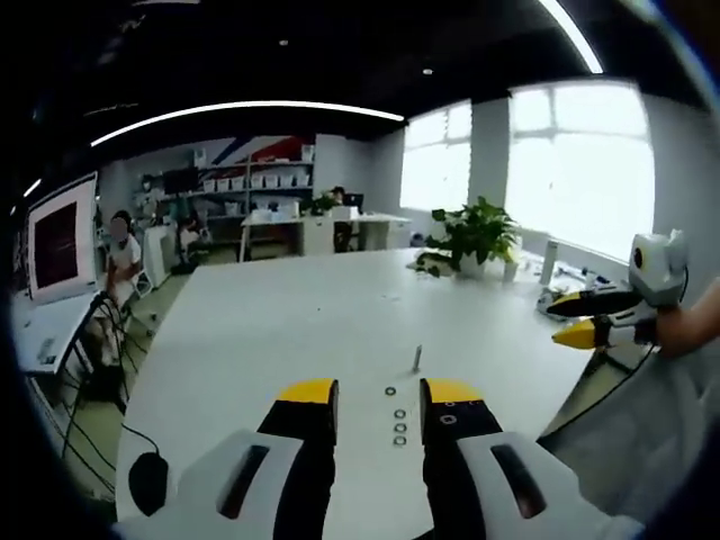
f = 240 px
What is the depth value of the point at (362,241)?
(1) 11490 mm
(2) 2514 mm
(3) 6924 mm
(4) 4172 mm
4

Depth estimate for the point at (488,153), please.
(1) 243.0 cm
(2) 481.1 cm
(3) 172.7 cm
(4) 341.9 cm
1

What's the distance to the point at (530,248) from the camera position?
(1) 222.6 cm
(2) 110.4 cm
1

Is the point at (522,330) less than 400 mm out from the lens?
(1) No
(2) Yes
1

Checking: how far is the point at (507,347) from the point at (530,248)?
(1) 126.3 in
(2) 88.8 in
2

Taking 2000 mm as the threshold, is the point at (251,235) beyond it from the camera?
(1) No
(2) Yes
2

